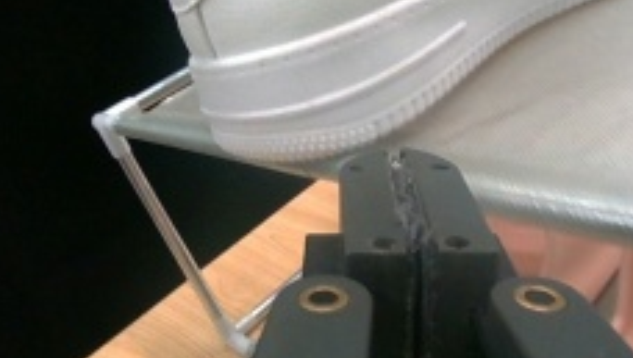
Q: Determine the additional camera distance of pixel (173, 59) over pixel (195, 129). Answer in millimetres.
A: 984
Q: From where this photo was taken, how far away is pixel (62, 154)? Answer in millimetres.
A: 1181
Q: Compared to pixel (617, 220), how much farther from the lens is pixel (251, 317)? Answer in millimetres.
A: 325
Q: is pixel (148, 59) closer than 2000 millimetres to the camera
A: yes
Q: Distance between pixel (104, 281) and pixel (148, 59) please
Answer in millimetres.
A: 472
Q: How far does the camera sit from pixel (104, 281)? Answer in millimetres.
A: 1288
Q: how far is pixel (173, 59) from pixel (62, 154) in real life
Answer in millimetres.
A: 289
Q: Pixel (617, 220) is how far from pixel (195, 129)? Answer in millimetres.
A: 200
